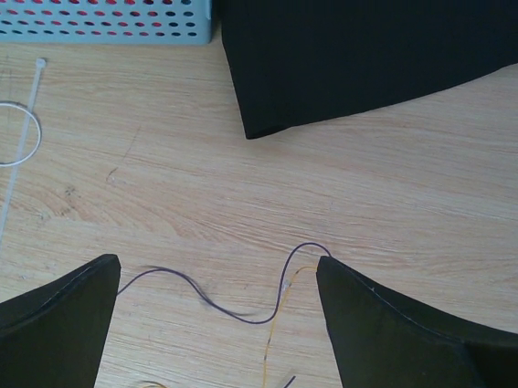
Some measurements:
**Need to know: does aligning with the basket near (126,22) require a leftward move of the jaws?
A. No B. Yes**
B

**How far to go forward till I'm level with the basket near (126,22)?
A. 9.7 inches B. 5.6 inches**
A

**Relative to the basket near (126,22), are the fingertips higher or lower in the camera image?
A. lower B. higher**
A

